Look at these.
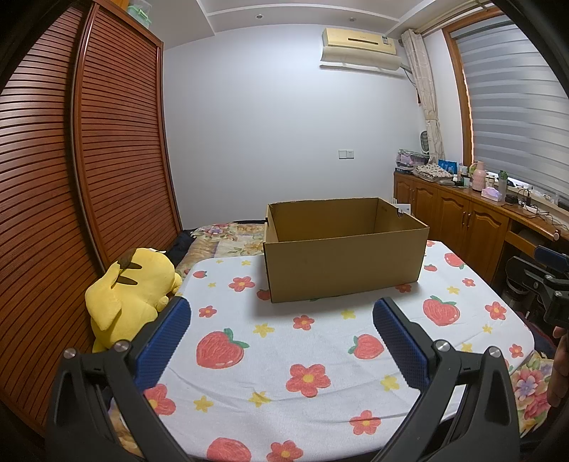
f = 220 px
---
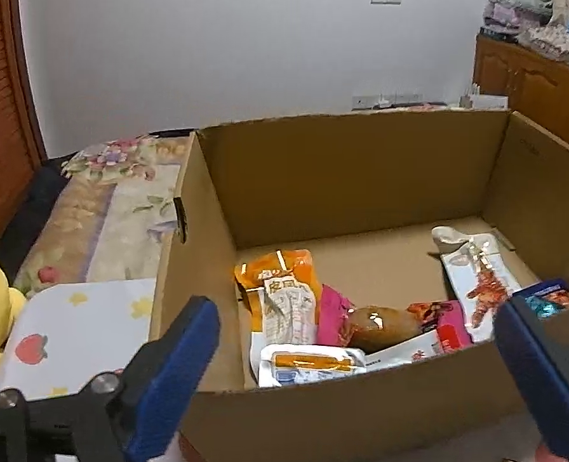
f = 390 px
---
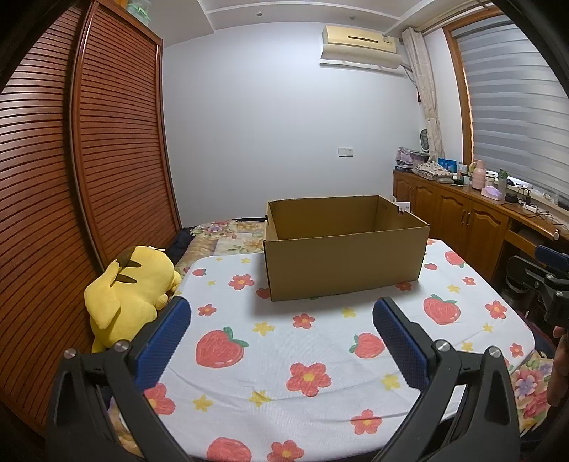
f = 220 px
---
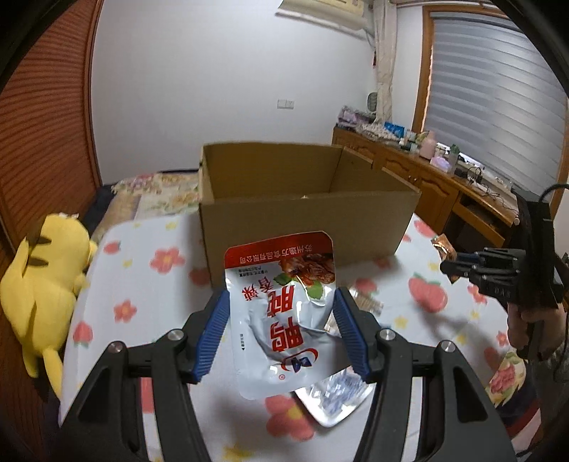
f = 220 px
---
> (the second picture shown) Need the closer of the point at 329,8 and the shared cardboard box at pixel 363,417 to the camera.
the shared cardboard box at pixel 363,417
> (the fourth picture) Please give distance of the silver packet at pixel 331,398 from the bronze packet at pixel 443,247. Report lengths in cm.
23.2 centimetres
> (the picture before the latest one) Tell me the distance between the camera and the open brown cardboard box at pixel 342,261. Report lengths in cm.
35.2 centimetres
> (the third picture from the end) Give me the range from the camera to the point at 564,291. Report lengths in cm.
26.2 centimetres
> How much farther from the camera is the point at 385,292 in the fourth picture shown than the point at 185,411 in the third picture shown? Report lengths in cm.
9.7 centimetres
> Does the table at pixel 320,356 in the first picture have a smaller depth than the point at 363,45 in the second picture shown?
yes
